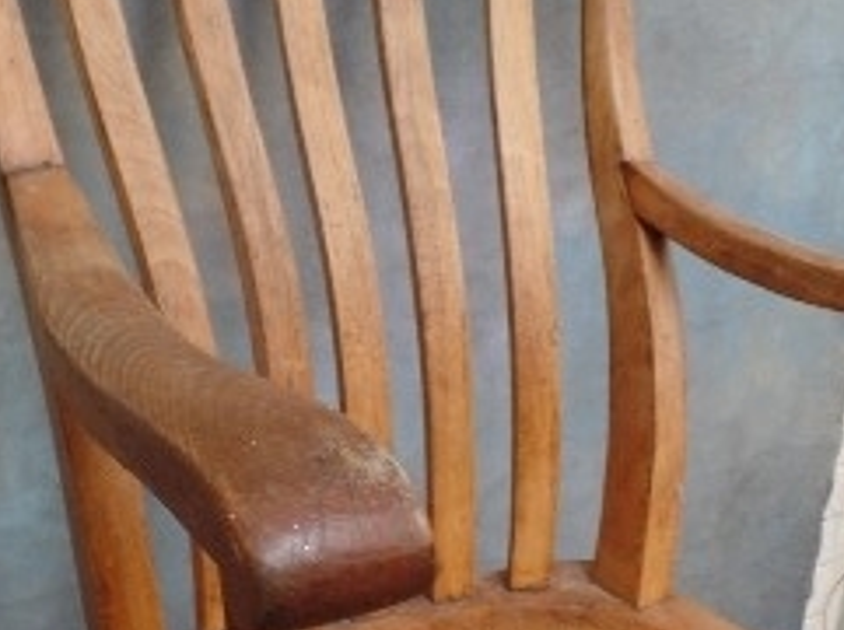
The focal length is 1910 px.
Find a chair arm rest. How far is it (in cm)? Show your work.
Location: (215, 435)
Edges: (8, 180), (383, 607)
Apparent span = √((383 − 8)² + (607 − 180)²) = 568 px
True span ≈ 24.7 cm
Depth = focal length × true span / apparent span = 1910 × 24.7 / 568 = 83.1 cm
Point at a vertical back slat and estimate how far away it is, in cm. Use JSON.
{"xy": [103, 50], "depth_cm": 123.9}
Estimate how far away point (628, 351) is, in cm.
144.5
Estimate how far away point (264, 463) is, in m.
0.815
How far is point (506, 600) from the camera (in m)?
1.471
